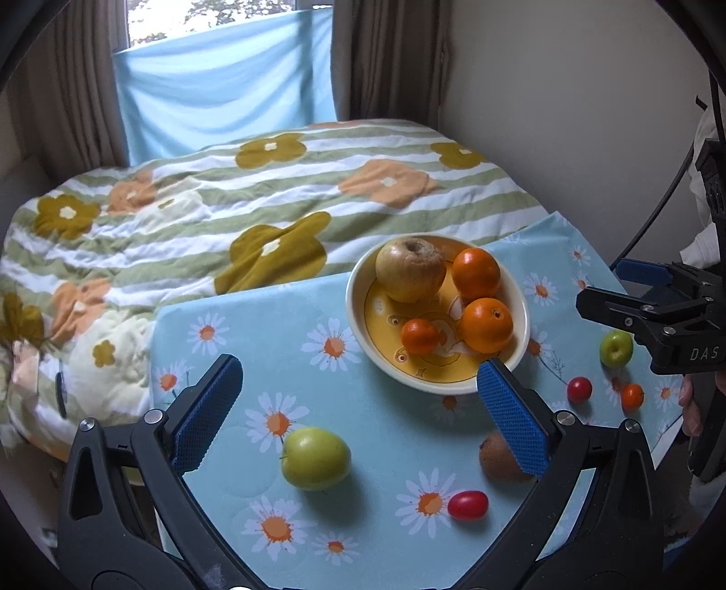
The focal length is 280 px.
For the log: distance between the surface at (475,225) and the bed near (272,204)?
Answer:
55.1 cm.
For the log: distance between the red tomato near (580,389) and the wall near (567,114)?
Answer:
93.5 cm.
For the log: distance between the surface at (309,384) and the green apple near (316,459)?
Answer:
9.1 cm.
For the log: distance between the brown kiwi near (497,459) and the surface at (529,332)?
Answer:
13.4 cm.
For the log: distance between the surface at (356,223) and the surface at (347,106)?
Answer:
96.0 cm.
For the log: distance between the surface at (284,418) and the surface at (194,199)?
Answer:
76.3 cm.
the depth at the brown kiwi near (497,459)?
Answer:
17.7 cm.
please estimate depth for the red tomato near (580,389)
Answer:
21.5 cm.
